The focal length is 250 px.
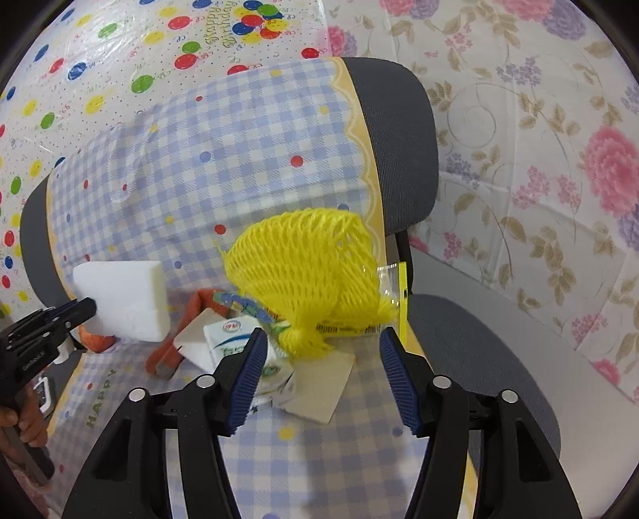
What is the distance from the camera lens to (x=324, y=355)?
26.3 cm

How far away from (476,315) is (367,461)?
389 mm

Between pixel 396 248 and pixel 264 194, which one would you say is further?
pixel 396 248

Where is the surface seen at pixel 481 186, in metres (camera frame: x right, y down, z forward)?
(0.260, -0.140, 0.323)

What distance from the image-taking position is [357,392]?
0.221m

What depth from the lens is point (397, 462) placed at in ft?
0.494

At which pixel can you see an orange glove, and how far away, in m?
[187,319], 0.302 m

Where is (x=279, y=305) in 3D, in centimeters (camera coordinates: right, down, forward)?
(-3.8, 3.0, 22.0)

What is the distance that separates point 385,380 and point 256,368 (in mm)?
174

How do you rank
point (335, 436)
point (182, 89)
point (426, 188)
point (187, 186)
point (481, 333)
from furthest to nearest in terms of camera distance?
point (182, 89)
point (426, 188)
point (187, 186)
point (481, 333)
point (335, 436)

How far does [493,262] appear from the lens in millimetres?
354

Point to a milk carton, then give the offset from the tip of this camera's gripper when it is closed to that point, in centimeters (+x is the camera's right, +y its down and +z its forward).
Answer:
(231, 339), offset (-9.6, 3.4, 11.0)

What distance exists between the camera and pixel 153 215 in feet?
0.880

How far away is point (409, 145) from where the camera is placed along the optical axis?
10.87 inches

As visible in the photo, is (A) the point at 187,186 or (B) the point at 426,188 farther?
(B) the point at 426,188

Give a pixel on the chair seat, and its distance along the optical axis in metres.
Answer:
[491, 359], 0.207 metres

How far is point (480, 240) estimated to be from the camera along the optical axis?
0.366m

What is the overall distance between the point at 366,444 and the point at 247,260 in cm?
19.5

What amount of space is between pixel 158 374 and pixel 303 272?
0.781 feet

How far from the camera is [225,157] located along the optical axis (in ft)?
0.869
